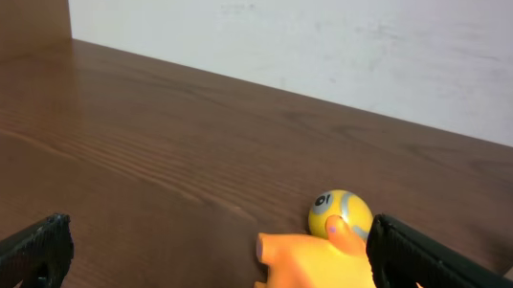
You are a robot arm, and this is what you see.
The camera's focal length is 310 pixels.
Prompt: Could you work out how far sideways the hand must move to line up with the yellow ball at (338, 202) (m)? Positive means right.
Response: 0.112

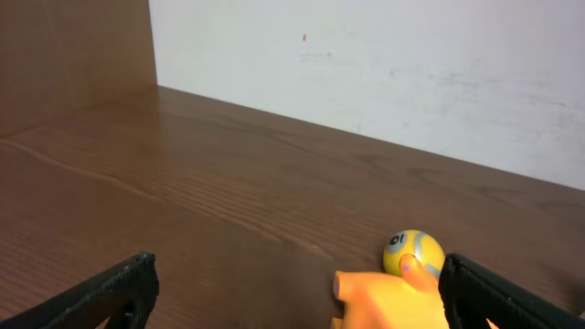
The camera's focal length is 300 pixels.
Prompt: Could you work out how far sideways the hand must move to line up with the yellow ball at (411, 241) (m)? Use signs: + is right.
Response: 0.112

